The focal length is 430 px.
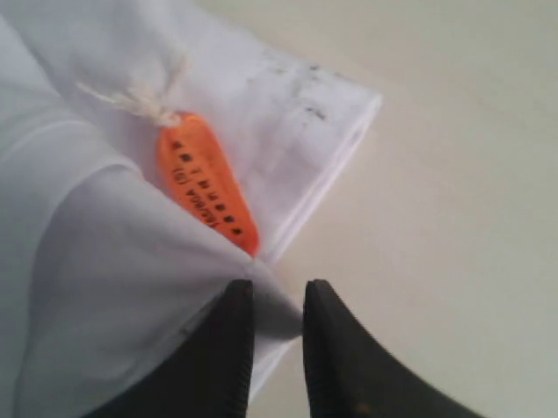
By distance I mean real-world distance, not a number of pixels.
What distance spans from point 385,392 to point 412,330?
7.5 cm

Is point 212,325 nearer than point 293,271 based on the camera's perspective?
Yes

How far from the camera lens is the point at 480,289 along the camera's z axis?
142mm

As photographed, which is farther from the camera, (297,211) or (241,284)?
(297,211)

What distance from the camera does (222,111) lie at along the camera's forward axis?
0.493ft

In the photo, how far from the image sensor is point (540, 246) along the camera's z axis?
5.70 inches

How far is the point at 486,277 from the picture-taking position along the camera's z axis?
0.467ft

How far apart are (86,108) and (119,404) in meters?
0.114

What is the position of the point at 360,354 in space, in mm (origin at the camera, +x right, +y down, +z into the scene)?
(15, 27, 82)

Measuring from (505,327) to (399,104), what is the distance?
0.081 m

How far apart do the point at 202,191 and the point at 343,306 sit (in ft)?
0.204

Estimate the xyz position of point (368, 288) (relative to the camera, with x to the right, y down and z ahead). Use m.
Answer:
(0.029, 0.026, 0.141)

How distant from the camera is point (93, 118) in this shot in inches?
5.86

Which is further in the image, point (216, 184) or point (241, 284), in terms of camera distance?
point (216, 184)

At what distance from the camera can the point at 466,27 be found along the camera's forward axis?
0.529 feet

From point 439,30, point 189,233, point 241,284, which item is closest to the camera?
point 241,284

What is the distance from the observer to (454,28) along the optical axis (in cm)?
16.1

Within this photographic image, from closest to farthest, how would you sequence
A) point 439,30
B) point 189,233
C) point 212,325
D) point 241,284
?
point 212,325
point 241,284
point 189,233
point 439,30

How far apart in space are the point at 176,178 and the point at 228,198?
0.71 inches

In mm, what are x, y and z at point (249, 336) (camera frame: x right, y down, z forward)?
(-7, 30, 105)

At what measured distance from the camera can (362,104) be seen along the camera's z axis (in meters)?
0.151

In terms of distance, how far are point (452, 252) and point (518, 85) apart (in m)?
0.067

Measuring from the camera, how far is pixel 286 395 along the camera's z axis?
13.5cm
